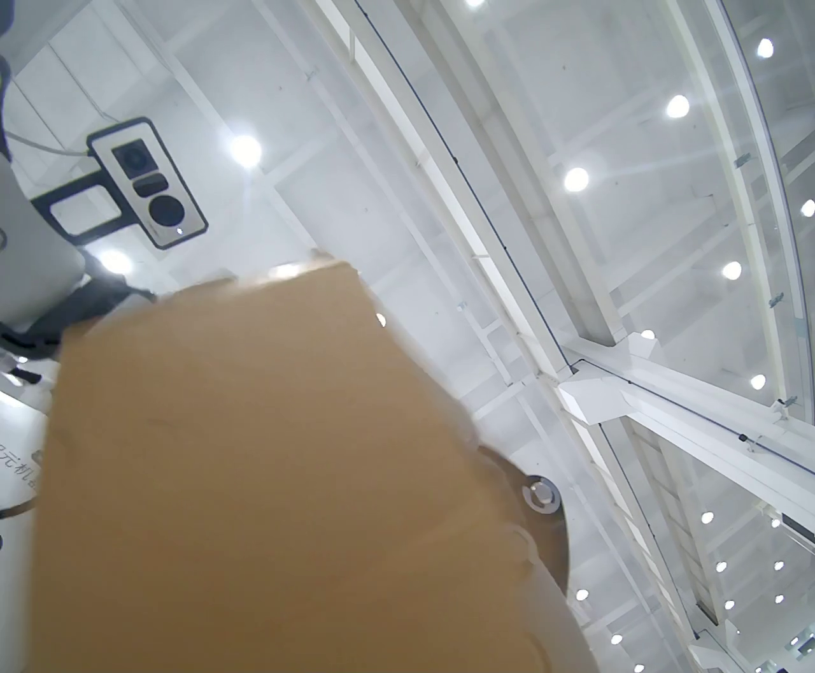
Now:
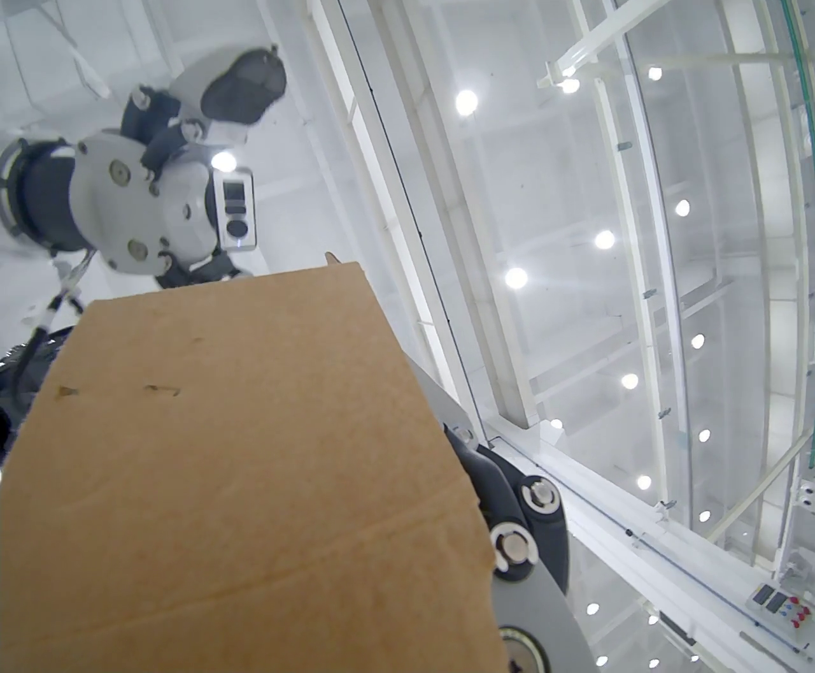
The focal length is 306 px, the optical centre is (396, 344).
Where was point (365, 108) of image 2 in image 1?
[364, 37]
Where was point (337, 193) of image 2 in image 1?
[360, 142]
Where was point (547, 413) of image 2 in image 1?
[635, 324]
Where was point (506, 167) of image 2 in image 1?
[540, 50]
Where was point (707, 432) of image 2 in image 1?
out of view
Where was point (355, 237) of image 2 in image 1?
[389, 184]
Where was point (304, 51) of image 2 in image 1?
[287, 0]
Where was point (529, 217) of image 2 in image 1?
[579, 101]
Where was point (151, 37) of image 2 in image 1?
[143, 46]
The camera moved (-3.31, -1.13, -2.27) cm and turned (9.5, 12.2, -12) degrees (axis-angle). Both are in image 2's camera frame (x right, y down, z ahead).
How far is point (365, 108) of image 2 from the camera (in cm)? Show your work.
Match in image 1: (364, 37)
Lens distortion: too large to triangulate
Depth ≈ 404.1 cm
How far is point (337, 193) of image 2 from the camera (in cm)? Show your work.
Match in image 1: (360, 142)
Lens distortion: small
Without the rotation = (360, 142) rotated by (-9.5, -12.2, 12) degrees = (334, 194)
Parallax in x = 334 − 337 = -3 px, too small to triangulate
Depth ≈ 505.3 cm
